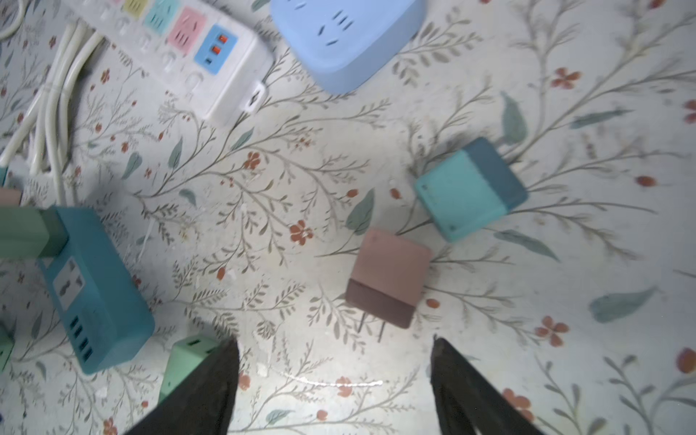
[request] What distance along the pointing axis separates the jaws from the blue socket cube at (472, 189)? Answer in millimeters. Digits only.
[reply] 61
[request] For alignment with the blue socket cube at (472, 189), what lateral step should the arm take? Answer in millimeters.
[reply] right 76
[request] lateral offset of the blue power strip at (105, 314) from the gripper fingers? Answer in millimeters.
[reply] left 187
